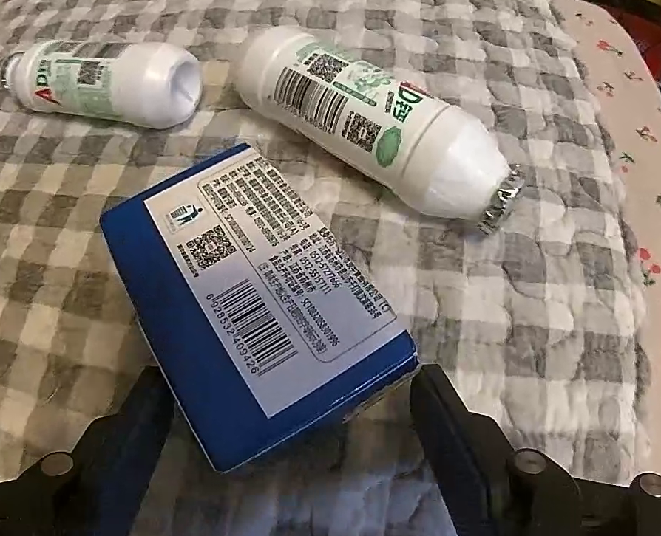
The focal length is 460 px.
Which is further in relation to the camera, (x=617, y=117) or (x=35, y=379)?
(x=617, y=117)

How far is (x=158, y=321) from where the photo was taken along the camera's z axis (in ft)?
0.357

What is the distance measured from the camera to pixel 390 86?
0.138m

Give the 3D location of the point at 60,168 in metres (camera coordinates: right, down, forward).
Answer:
(-0.121, -0.045, 0.176)

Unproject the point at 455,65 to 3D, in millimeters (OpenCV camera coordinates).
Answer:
(60, -95, 195)

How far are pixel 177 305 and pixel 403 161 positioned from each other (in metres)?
0.078

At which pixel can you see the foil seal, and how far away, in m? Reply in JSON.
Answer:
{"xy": [501, 201], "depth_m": 0.130}

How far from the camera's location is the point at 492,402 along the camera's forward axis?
127 mm

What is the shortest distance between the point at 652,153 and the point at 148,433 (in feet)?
0.780

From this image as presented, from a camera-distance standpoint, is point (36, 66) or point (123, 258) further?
point (36, 66)

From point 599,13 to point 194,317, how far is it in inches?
12.38

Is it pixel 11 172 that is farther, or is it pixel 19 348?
pixel 11 172

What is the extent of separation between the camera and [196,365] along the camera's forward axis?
0.340 feet

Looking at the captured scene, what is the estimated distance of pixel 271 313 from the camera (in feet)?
0.363

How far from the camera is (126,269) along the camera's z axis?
0.383 feet

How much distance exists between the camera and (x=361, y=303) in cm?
11.3

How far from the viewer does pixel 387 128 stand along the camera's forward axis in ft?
0.443

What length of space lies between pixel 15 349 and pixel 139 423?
0.297 feet
